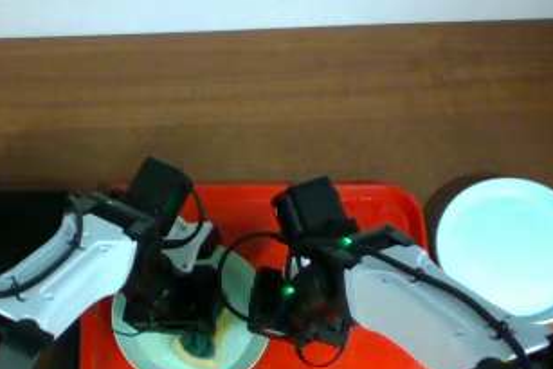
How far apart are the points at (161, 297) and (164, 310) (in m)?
0.021
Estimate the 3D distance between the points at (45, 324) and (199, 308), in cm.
30.9
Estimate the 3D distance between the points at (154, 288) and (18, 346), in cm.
30.4
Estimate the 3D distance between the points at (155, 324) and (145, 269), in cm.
15.3
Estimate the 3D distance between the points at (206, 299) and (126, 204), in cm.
16.0
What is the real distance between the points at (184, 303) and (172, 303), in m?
0.017
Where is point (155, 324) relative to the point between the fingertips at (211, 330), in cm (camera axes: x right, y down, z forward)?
-6.3, -1.0, -7.5
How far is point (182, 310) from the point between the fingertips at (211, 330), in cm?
10.3
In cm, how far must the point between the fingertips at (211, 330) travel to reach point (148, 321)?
10.4
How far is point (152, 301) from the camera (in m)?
0.813
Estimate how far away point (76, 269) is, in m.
0.607
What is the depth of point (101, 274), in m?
0.637
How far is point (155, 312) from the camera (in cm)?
83.2
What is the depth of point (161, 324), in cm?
85.1
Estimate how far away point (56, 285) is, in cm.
58.1
